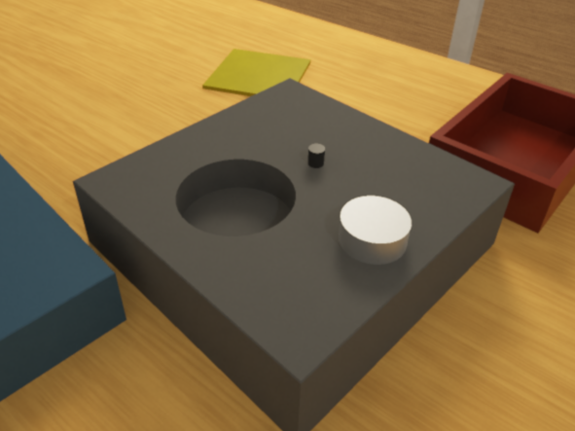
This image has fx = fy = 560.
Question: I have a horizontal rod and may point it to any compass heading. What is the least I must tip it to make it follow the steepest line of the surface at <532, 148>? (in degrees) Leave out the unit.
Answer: 0

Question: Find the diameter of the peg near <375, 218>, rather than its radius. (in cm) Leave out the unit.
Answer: 3

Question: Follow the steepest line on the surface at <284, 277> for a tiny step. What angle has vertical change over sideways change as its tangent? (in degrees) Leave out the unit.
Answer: 0

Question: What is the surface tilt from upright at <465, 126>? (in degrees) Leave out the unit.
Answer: 0

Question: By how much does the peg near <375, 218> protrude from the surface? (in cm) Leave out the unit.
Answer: 1

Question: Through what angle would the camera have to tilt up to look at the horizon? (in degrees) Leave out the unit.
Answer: 42

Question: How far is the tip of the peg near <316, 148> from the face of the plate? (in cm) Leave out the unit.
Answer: 1

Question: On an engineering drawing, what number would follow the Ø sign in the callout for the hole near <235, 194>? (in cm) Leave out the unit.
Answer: 5

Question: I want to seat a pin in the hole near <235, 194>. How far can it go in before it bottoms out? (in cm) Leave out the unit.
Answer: 2

